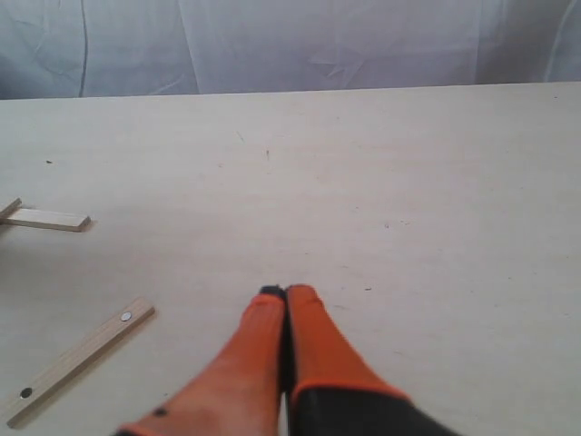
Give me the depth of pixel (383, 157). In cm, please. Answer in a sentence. I'd say 50.6 cm.
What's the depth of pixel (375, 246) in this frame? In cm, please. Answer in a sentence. The depth is 38.7 cm.
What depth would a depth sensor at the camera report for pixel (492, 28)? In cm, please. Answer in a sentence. It's roughly 70.0 cm from the lens.
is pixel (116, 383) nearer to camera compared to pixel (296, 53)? Yes.
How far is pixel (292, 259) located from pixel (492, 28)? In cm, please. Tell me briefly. Roughly 54.7 cm.
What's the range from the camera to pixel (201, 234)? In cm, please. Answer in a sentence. I'd estimate 41.7 cm.
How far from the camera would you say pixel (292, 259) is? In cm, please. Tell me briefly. 38.2 cm or so.
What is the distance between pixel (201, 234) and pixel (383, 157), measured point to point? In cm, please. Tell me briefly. About 22.3 cm.
